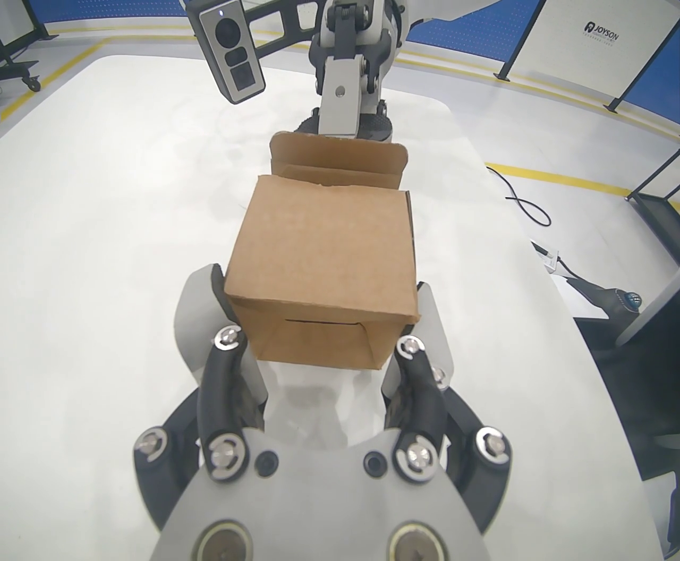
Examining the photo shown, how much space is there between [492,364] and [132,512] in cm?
23.8

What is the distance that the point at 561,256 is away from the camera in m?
1.136

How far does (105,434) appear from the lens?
0.130 m

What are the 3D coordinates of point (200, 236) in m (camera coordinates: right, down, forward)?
(-0.104, -0.041, 0.210)

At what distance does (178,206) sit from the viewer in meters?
0.224

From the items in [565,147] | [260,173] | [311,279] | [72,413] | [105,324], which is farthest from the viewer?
[565,147]

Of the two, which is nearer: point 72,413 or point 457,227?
point 72,413

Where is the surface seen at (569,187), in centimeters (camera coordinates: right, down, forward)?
(150.8, -60.0, 146.5)

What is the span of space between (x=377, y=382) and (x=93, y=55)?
3.135m

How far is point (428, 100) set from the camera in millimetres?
440

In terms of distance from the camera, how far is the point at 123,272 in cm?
18.2

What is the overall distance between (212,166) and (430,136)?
305 mm

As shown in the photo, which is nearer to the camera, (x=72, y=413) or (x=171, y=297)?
(x=72, y=413)

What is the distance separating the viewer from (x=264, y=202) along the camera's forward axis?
124 mm

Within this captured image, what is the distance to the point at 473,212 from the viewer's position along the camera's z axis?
28.3 cm

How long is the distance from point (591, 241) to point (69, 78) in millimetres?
3404

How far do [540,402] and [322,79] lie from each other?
268 millimetres

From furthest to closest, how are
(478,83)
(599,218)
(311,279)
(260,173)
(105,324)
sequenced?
(478,83), (599,218), (260,173), (105,324), (311,279)

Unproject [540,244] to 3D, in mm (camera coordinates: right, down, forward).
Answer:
(993, -189, 1126)

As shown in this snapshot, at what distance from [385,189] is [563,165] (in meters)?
2.282

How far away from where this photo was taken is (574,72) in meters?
2.296

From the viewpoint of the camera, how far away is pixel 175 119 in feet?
0.968

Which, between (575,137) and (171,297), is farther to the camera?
(575,137)
